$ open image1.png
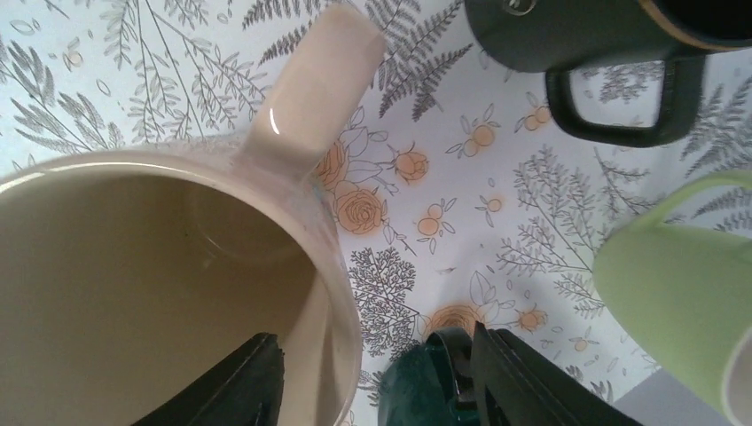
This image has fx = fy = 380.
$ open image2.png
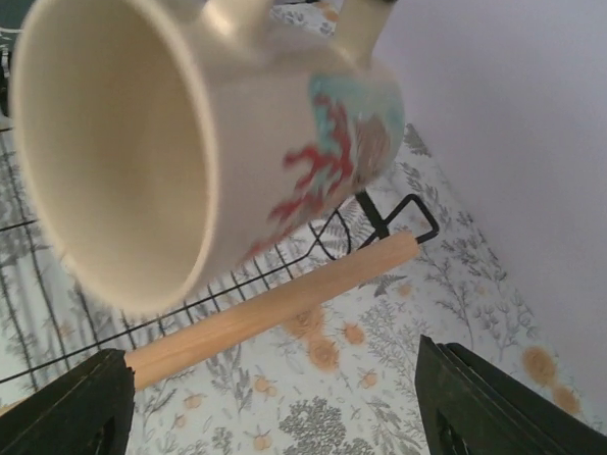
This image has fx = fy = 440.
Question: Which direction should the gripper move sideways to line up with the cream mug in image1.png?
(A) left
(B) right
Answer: A

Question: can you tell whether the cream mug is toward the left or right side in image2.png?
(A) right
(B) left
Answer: B

